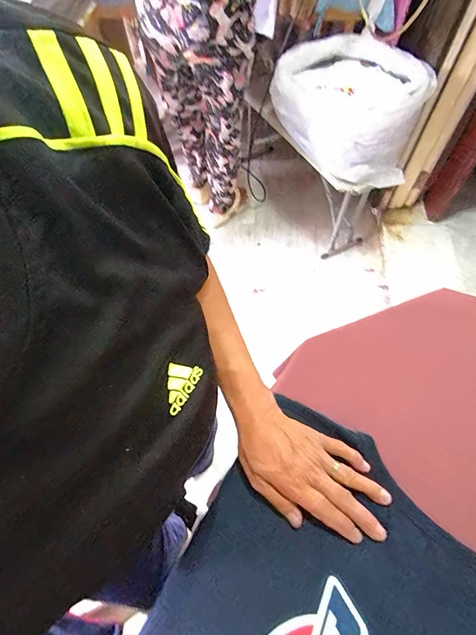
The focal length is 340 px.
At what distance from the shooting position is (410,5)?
4.017 ft

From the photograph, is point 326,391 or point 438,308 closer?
point 438,308

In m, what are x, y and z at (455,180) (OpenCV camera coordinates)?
(1.058, -0.667, 1.679)

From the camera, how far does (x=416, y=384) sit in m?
0.58

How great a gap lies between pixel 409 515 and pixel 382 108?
1.22 meters

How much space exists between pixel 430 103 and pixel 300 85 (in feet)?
1.76

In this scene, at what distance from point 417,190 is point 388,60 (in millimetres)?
585

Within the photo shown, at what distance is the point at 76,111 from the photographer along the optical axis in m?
0.15

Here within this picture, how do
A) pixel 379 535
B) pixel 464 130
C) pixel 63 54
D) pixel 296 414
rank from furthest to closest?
pixel 464 130 → pixel 296 414 → pixel 379 535 → pixel 63 54

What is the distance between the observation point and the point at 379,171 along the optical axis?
1.28 meters

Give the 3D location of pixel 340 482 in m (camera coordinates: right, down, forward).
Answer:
(0.108, 0.173, 0.362)

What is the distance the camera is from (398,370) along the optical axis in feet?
1.95

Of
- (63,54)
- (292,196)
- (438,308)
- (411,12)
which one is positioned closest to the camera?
(63,54)

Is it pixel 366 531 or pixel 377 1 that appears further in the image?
pixel 377 1

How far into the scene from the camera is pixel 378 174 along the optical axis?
50.65 inches

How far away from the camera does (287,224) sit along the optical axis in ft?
5.72

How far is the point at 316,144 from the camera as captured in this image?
1.23 metres

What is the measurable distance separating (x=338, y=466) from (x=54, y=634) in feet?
2.04

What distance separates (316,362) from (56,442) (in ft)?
1.71

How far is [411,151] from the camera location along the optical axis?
152.3cm

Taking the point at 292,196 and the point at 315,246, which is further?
the point at 292,196

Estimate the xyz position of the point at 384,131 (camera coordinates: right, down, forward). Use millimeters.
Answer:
(489, -618, 1149)

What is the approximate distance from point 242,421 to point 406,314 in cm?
33.9
